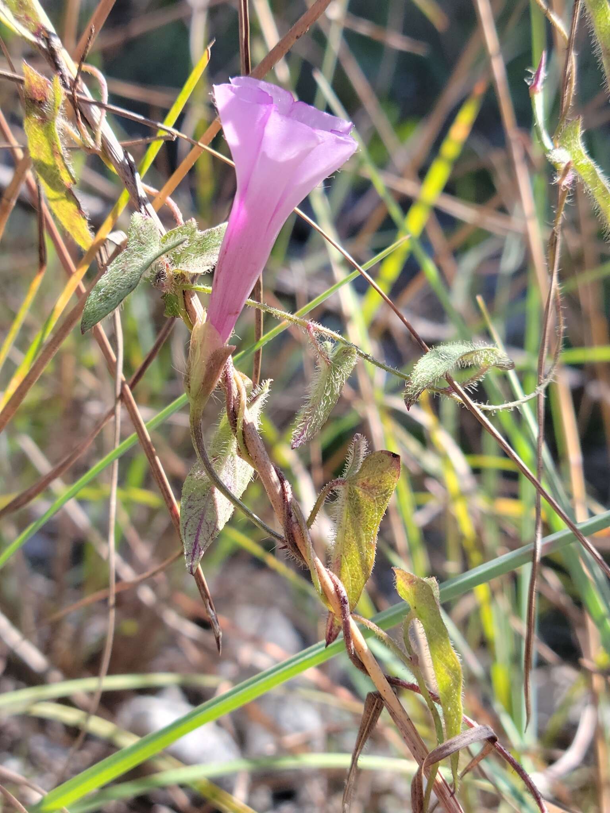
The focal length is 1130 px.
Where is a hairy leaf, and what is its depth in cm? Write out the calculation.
Location: (436, 647)
Opposite edges: (415, 576), (455, 784)
Size in pixels = sqrt((455 - 415)**2 + (784 - 576)**2) = 212 px
Physical size ~ 3.2 cm
Distance from the camera = focal length * physical size / size in pixels = 1130 * 3.2 / 212 = 17.1 cm
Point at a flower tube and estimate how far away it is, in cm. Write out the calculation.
Location: (266, 179)
Opposite edges: (222, 340), (290, 93)
Size in pixels = sqrt((290 - 222)**2 + (340 - 93)**2) = 256 px
Physical size ~ 3.7 cm
Distance from the camera = focal length * physical size / size in pixels = 1130 * 3.7 / 256 = 16.3 cm
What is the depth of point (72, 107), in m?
0.189
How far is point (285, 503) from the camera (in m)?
0.170
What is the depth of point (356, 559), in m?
0.176
